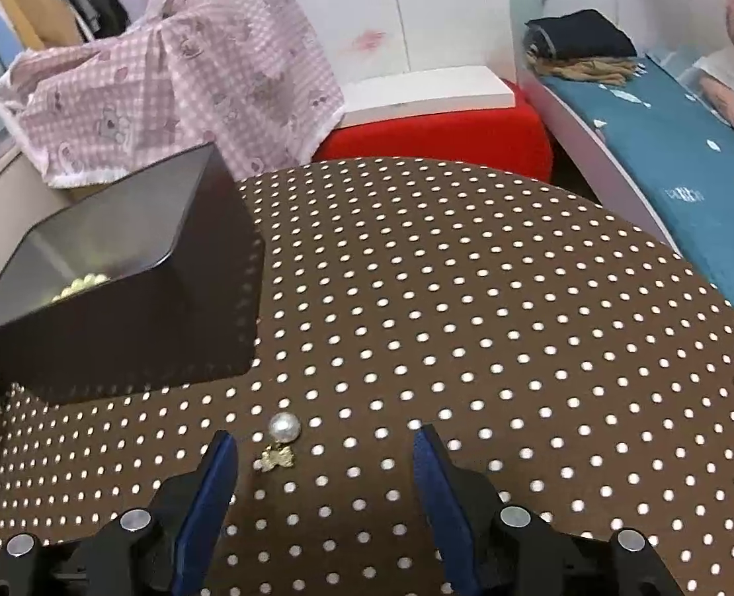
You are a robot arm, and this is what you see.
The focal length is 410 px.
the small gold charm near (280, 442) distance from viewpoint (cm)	14.2
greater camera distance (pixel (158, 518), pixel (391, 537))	pixel (391, 537)
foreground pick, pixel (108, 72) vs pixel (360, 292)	pixel (360, 292)
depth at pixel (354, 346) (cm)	17.0
